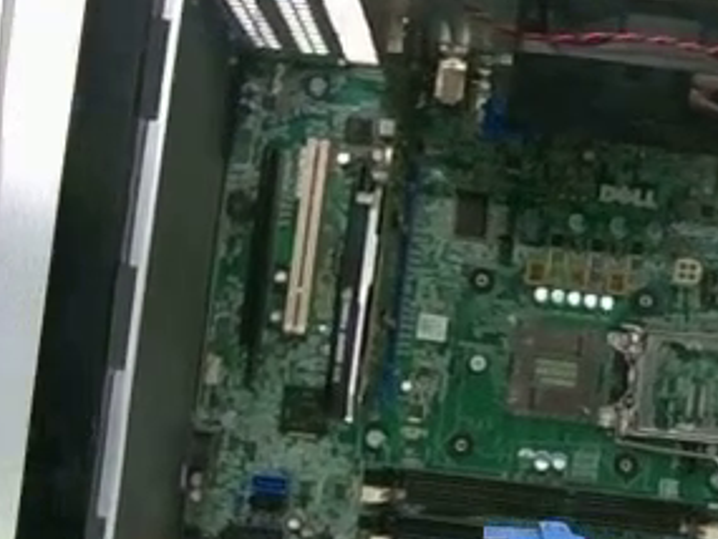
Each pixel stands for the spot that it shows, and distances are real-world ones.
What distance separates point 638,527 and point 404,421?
4.51 inches

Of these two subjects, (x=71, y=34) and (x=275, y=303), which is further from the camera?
(x=71, y=34)

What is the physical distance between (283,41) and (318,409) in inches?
6.29

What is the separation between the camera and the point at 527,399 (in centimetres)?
43.8

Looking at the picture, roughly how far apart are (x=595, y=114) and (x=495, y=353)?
0.125 metres

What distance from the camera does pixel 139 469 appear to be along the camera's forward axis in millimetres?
368

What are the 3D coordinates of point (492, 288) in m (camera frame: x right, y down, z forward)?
(0.061, 0.009, 0.450)

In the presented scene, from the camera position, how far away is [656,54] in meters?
0.312

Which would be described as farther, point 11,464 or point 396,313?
point 11,464

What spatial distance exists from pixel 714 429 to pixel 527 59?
0.200 metres

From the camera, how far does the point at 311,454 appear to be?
450 millimetres

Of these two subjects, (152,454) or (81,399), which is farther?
(152,454)

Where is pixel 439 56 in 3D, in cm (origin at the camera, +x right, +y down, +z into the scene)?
(3.6, -9.0, 43.9)

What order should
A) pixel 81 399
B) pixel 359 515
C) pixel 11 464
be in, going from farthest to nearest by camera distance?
pixel 11 464 > pixel 359 515 > pixel 81 399

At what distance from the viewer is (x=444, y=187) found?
0.459 metres

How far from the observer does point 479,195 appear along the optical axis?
45.5 cm

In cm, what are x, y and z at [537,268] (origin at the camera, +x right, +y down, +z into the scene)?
(8.0, -0.1, 44.1)

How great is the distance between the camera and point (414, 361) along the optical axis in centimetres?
45.0

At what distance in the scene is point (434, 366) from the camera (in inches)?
17.67

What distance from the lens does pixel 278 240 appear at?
1.514ft

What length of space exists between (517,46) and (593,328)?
0.163m

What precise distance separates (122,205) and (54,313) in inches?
1.48

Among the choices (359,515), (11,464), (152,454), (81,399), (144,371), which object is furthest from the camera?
(11,464)
